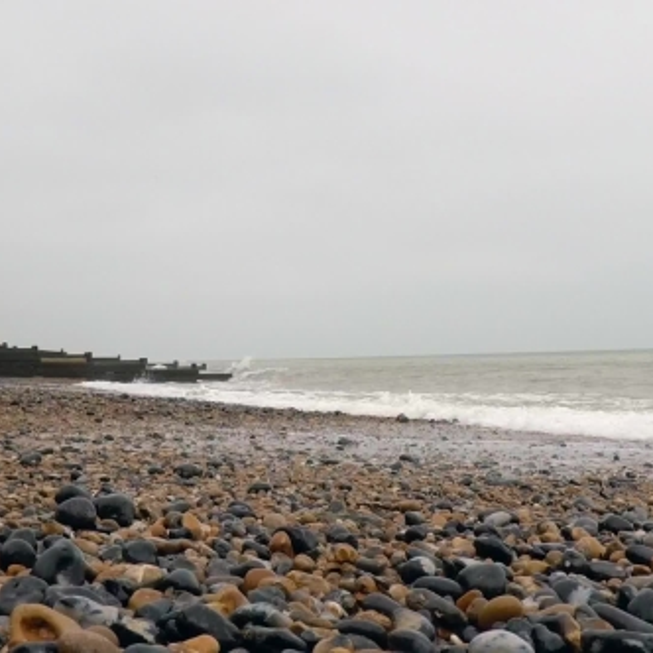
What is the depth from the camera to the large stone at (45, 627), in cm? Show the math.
Edge pixels: (9, 631), (80, 626)
Physical span parallel to the image plane ≈ 19.9 cm
Span in pixels = √((80 - 9)² + (631 - 626)²) = 71 px
Focal length ≈ 860 px
Distance from the camera = focal length · physical span / span in pixels = 860 · 19.9 / 71 = 241.0 cm
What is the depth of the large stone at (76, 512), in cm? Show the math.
Edge pixels: (55, 512), (96, 512)
Physical span parallel to the image plane ≈ 18.9 cm
Span in pixels = 96 - 55 = 41 px
Distance from the camera = focal length · physical span / span in pixels = 860 · 18.9 / 41 = 396.4 cm
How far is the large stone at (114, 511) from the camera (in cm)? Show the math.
Edge pixels: (95, 509), (136, 509)
Physical span parallel to the image plane ≈ 19.8 cm
Span in pixels = 136 - 95 = 41 px
Distance from the camera = focal length · physical span / span in pixels = 860 · 19.8 / 41 = 415.3 cm
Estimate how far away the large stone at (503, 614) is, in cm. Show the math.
Edge pixels: (477, 623), (523, 604)
Physical span parallel to the image plane ≈ 17.1 cm
Span in pixels = √((523 - 477)² + (623 - 604)²) = 50 px
Distance from the camera = focal length · physical span / span in pixels = 860 · 17.1 / 50 = 294.1 cm
